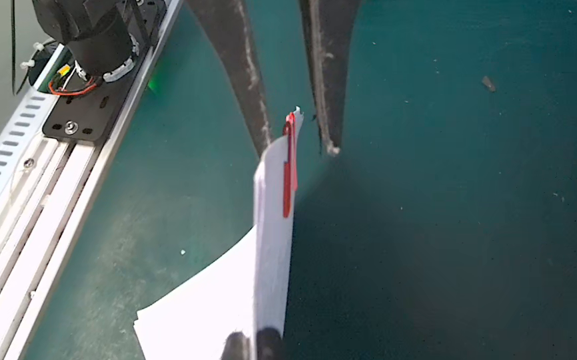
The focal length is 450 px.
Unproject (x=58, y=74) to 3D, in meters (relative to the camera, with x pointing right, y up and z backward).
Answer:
(-0.266, 0.114, -0.484)

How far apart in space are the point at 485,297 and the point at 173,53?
0.381 metres

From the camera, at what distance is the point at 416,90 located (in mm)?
457

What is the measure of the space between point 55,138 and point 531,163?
1.477 ft

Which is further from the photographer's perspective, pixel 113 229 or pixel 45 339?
pixel 113 229

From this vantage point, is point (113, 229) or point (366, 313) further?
point (113, 229)

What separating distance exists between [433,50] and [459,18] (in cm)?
5.8

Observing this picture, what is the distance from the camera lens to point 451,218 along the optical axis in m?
0.392

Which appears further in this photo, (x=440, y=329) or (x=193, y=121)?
(x=193, y=121)

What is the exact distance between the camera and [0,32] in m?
0.542

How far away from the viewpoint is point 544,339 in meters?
0.346

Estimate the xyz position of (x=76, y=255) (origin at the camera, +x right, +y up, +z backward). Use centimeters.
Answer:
(-18.7, -6.0, -39.1)

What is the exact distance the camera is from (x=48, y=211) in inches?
16.22

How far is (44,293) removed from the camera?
0.374 metres

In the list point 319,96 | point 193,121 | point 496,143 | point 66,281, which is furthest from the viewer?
point 193,121

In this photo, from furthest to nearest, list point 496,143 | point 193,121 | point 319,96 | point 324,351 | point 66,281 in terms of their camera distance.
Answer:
point 193,121 → point 496,143 → point 66,281 → point 324,351 → point 319,96

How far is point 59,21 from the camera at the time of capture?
0.384m

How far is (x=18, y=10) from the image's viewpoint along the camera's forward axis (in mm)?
560

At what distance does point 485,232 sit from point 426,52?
192 millimetres

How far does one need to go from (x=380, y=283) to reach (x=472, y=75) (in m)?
0.226

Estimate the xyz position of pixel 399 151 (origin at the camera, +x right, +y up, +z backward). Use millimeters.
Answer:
(100, 28, -425)

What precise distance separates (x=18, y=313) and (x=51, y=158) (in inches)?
5.63

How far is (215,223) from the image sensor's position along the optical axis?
0.400 m
